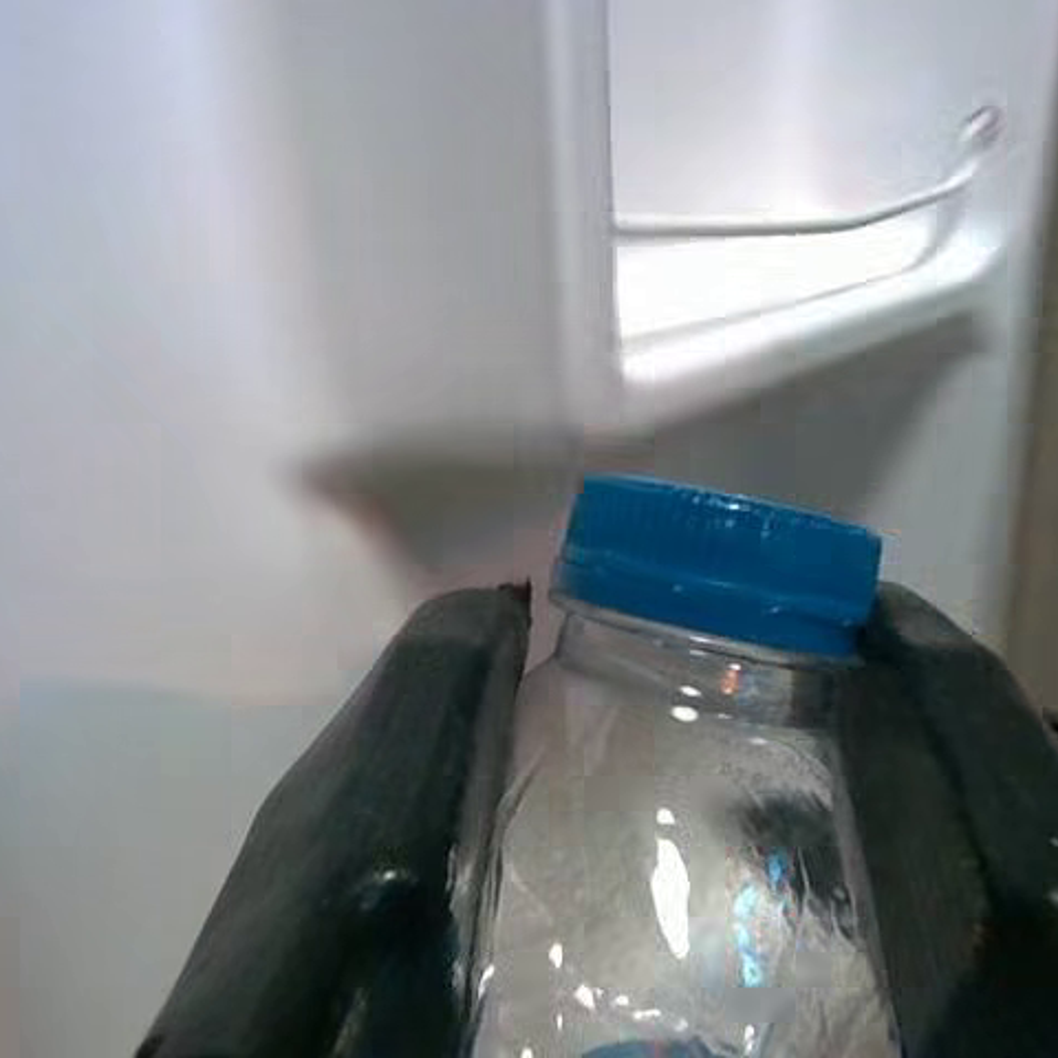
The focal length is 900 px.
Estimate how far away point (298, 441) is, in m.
0.156
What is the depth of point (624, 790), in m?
0.085
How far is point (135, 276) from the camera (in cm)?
13.8
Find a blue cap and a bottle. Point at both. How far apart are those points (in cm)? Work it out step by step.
Blue cap: at (732, 567), depth ~ 8.1 cm
Bottle: at (675, 913), depth ~ 8.4 cm
Difference across the image ~ 3.3 cm
Depth difference = 8.4 - 8.1 = 0.3 cm
Total distance = sqrt(difference across the image**2 + depth difference**2) = sqrt(3.3**2 + 0.3**2) = 3.3 cm
